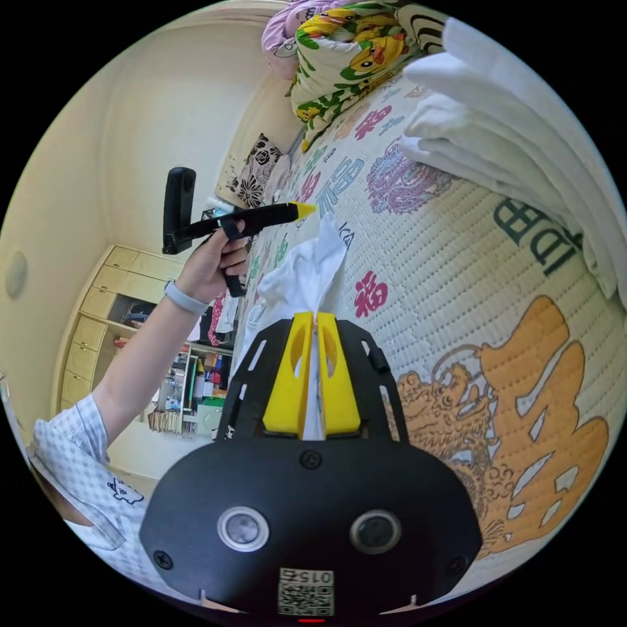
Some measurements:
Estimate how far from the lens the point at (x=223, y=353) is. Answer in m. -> 2.275 m
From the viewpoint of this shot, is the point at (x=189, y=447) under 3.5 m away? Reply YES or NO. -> YES
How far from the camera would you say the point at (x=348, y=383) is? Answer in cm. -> 7.3 cm
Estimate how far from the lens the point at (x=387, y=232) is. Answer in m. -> 0.170 m
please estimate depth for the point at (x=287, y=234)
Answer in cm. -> 50.0 cm
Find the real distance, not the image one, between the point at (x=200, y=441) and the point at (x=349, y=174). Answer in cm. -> 305.1 cm
